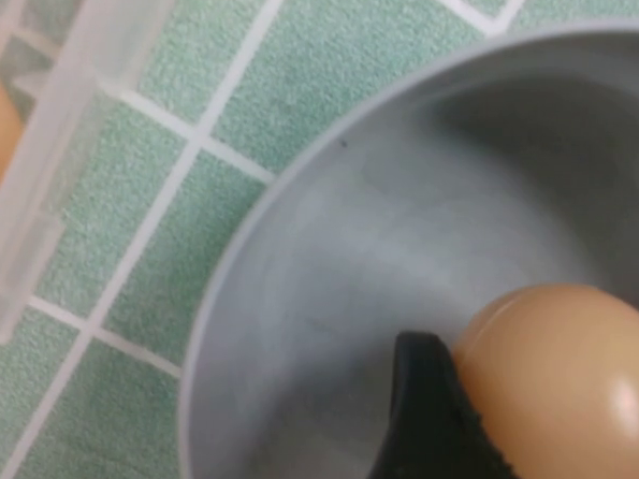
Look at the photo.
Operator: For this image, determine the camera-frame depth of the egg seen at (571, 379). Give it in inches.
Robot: Roughly 3.7 inches from the viewpoint.
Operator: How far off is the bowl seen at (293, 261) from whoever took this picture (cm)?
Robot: Depth: 13.2 centimeters.
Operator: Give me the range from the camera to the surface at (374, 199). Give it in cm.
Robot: 13.2 centimeters, roughly.
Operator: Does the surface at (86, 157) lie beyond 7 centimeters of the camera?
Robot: Yes.
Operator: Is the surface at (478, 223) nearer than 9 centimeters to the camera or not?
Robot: No.
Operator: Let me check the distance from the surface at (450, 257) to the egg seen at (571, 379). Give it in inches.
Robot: It's about 1.9 inches.
